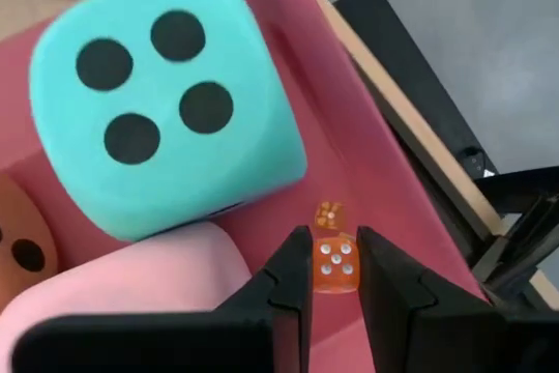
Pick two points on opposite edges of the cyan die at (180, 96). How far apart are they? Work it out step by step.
True span ≈ 7.9 cm
Opposite edges: (43, 145), (273, 63)
Span in pixels = sqrt((273 - 43)^2 + (145 - 63)^2) = 244 px
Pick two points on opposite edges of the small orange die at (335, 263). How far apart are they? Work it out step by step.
True span ≈ 1.6 cm
Opposite edges: (335, 236), (337, 292)
Span in pixels = sqrt((337 - 335)^2 + (292 - 236)^2) = 56 px
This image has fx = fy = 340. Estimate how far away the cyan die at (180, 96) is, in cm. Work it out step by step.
Distance = focal length * true span / span in pixels = 340 * 7.9 / 244 = 11.0 cm
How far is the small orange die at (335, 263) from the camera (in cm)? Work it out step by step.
Distance = focal length * true span / span in pixels = 340 * 1.6 / 56 = 9.7 cm
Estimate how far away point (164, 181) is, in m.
0.109
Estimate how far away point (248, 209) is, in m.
0.186
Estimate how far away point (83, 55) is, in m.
0.108
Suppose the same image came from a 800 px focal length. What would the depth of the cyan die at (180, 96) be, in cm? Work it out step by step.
Distance = focal length * true span / span in pixels = 800 * 7.9 / 244 = 25.9 cm
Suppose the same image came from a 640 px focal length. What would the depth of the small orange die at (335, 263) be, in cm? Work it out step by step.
Distance = focal length * true span / span in pixels = 640 * 1.6 / 56 = 18.3 cm
